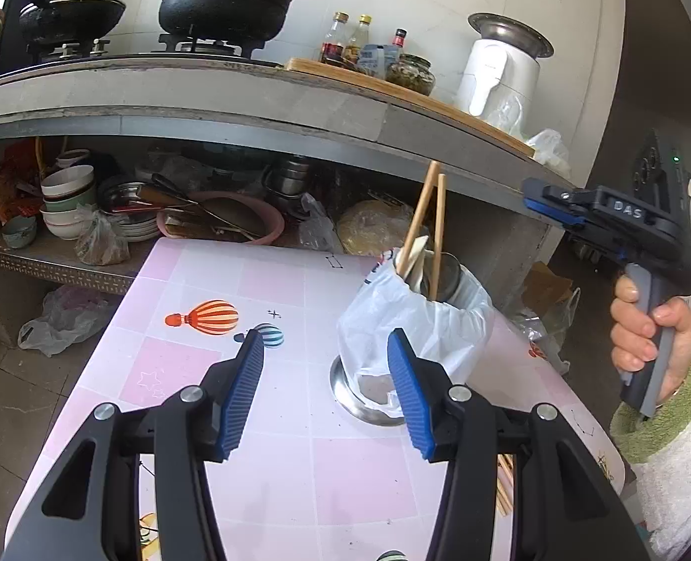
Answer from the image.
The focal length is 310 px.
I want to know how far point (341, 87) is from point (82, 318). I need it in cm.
95.5 centimeters
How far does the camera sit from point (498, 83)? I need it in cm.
59.3 centimeters
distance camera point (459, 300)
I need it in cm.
29.8 centimeters
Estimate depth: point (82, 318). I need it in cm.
68.1 centimeters
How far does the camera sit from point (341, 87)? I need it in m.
0.326 meters
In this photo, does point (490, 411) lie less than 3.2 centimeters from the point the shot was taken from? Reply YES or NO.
NO
